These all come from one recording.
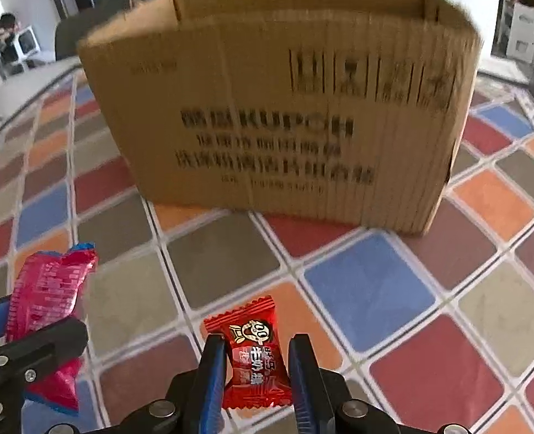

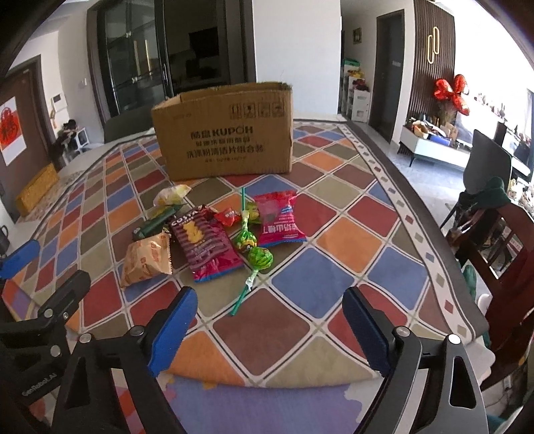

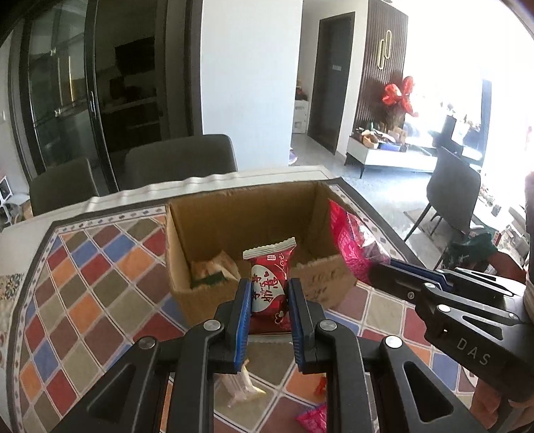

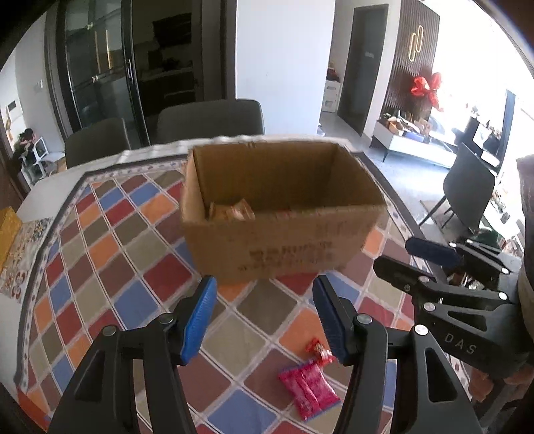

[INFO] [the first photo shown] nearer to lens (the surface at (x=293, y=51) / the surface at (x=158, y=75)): the surface at (x=293, y=51)
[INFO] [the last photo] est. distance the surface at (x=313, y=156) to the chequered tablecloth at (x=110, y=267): 41 cm
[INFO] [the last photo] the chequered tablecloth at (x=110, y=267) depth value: 30 cm
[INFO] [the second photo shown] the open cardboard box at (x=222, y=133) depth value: 29 cm
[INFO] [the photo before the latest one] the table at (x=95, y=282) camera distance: 32 cm
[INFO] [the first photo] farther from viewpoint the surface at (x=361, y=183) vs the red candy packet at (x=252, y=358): the surface at (x=361, y=183)
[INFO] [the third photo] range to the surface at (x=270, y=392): 21 cm
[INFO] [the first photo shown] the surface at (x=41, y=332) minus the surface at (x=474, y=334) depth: -7 cm
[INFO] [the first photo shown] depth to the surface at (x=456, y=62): 13 cm
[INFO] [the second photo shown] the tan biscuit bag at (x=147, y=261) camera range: 19 cm
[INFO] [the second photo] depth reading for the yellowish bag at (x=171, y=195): 28 cm
